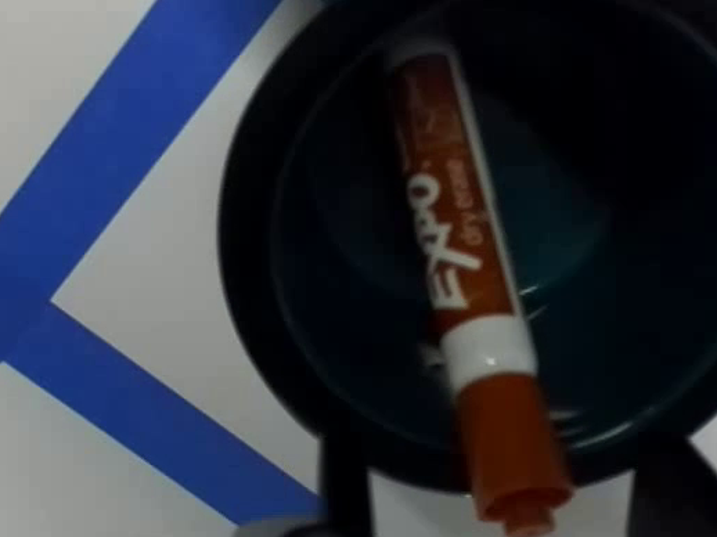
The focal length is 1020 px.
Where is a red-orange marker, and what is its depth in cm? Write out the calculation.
Position in the image: (511, 447)
Endpoints: (429, 298), (511, 277)
Span in pixels = sqrt((511 - 429)^2 + (298 - 277)^2) = 85 px
Actual span ≈ 1.6 cm
Depth = focal length * actual span / span in pixels = 1020 * 1.6 / 85 = 19.2 cm
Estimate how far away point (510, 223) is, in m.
0.250
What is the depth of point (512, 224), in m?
0.250
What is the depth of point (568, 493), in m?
0.176
